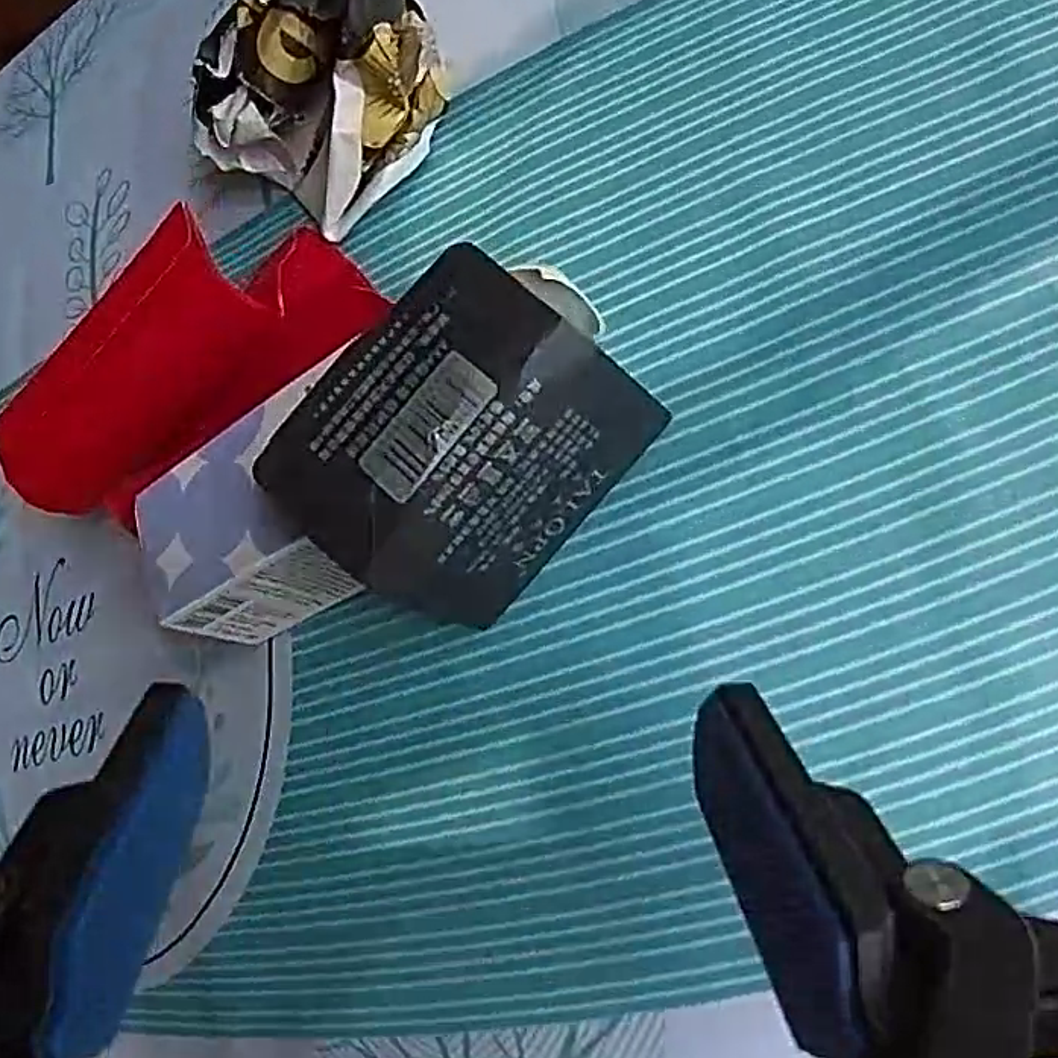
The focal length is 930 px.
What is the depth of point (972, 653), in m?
0.146
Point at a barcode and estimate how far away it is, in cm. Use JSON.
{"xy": [443, 406], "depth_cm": 15.6}
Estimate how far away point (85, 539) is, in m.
0.275
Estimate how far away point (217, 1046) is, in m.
0.204
